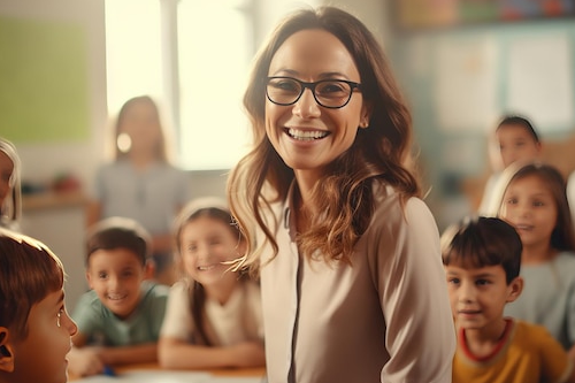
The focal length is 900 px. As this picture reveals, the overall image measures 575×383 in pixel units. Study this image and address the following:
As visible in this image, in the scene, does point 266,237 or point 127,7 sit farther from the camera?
point 127,7

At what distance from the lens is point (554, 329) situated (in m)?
1.23

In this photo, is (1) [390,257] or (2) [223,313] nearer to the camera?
(1) [390,257]

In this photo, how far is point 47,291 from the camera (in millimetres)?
934

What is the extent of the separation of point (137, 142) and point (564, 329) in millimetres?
1854

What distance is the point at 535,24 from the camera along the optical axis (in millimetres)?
5811

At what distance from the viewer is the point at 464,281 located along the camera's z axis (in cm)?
109

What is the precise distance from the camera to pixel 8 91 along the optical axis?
3011 millimetres

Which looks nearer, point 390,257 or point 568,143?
point 390,257

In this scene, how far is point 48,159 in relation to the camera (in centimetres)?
345

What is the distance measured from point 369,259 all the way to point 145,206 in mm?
2011

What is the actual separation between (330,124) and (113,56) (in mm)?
2747

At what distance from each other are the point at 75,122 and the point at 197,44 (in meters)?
1.27

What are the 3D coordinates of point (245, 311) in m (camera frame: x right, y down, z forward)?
(-0.08, 0.23, 1.70)

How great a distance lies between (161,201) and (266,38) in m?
1.94

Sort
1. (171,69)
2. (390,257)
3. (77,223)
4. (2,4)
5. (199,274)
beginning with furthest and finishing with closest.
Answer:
(171,69)
(77,223)
(2,4)
(199,274)
(390,257)

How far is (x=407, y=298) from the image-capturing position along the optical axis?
97 centimetres

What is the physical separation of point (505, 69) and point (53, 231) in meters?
3.58

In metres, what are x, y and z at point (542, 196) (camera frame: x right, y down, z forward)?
(0.33, 0.01, 1.15)

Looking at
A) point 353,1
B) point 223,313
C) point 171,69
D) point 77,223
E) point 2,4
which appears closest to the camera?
point 223,313

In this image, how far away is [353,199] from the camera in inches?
39.6

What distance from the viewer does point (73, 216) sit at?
3.43 meters

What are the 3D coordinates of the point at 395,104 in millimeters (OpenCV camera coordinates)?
(124, -101, 1039)
